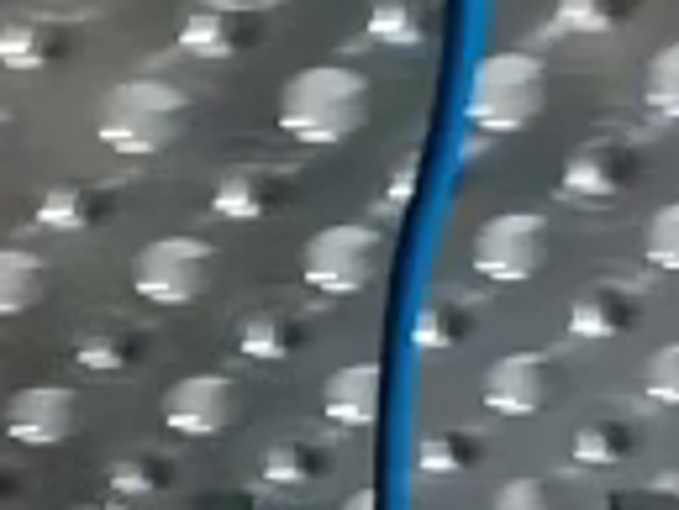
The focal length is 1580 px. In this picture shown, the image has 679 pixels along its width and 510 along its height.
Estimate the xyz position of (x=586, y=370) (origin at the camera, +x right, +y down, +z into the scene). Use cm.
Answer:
(3.1, 1.4, 19.4)

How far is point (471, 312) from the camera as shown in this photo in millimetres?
189

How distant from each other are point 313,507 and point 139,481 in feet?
0.075

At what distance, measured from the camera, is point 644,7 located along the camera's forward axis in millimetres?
169

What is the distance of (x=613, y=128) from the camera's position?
17.6 centimetres

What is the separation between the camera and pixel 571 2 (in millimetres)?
168

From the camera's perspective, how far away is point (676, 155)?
0.582 ft

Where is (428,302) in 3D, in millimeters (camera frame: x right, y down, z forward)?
(11, 6, 189)

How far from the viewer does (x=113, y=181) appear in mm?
181

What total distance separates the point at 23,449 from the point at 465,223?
0.210ft

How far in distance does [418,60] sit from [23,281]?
54mm

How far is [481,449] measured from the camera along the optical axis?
7.88 inches

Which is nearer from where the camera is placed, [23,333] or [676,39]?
[676,39]

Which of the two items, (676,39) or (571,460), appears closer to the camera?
(676,39)

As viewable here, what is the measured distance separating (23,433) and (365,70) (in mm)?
66

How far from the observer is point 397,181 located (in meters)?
0.180

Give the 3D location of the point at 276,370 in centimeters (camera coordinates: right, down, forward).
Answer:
(-0.8, 1.4, 19.4)

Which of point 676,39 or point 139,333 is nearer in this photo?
point 676,39

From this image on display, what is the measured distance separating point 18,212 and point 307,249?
0.033 meters

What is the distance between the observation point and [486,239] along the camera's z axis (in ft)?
0.603
